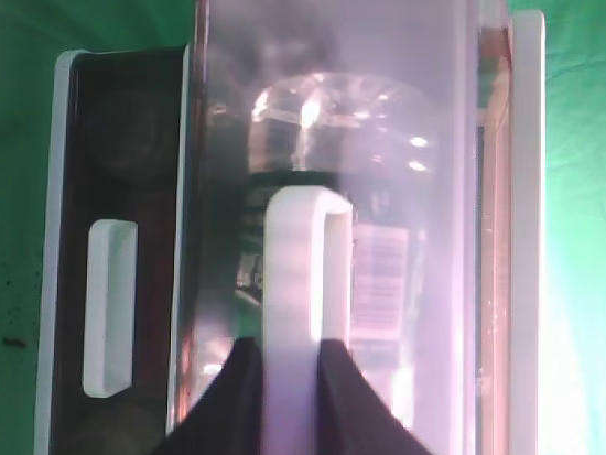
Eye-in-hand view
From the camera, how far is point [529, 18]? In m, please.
approximately 0.278 m
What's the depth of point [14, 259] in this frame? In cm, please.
approximately 31.9 cm
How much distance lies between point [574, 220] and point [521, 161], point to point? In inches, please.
approximately 9.2 in
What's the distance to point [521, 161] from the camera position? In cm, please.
approximately 27.4 cm
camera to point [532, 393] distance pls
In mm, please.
approximately 266 mm
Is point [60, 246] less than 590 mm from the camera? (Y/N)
Y
